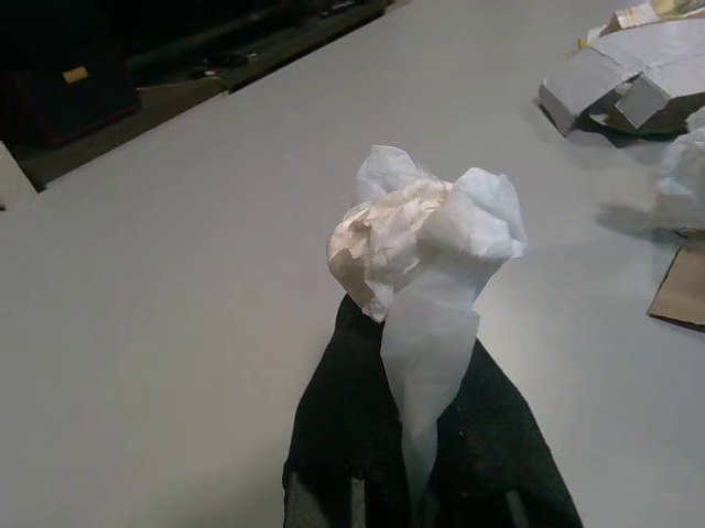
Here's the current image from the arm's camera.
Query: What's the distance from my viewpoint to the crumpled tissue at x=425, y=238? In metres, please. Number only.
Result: 0.068
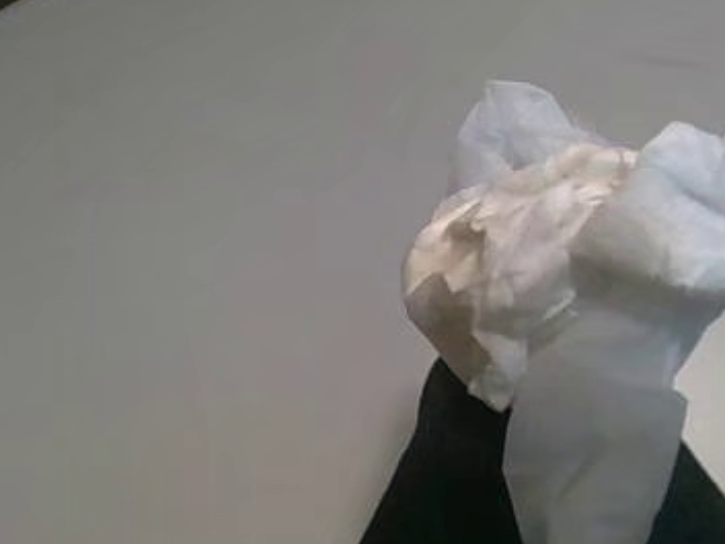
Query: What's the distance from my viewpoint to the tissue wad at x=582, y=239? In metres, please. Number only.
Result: 0.068
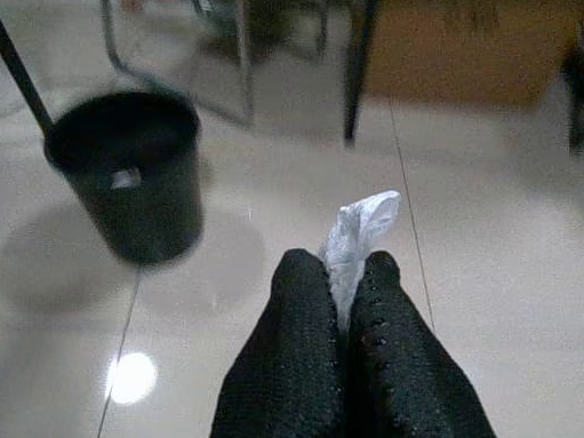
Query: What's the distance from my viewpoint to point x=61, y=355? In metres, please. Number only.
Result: 0.782
